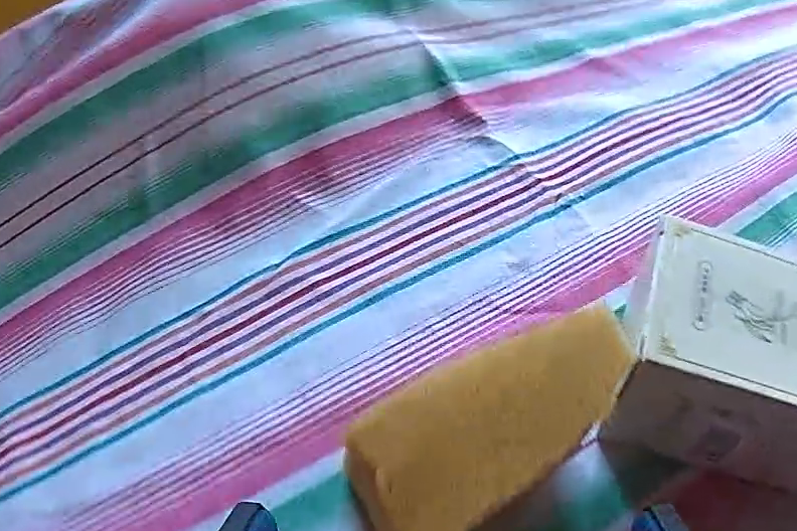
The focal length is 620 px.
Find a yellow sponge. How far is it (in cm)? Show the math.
Location: (457, 443)
Edge pixels: (443, 364), (539, 481)
Apparent size = sqrt((539 - 443)**2 + (481 - 364)**2) = 151 px
True size ~ 3.2 cm
Distance from the camera = focal length * true size / apparent size = 620 * 3.2 / 151 = 13.1 cm
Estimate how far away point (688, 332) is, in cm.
15.1
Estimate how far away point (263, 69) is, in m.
0.222
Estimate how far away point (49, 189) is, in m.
0.203
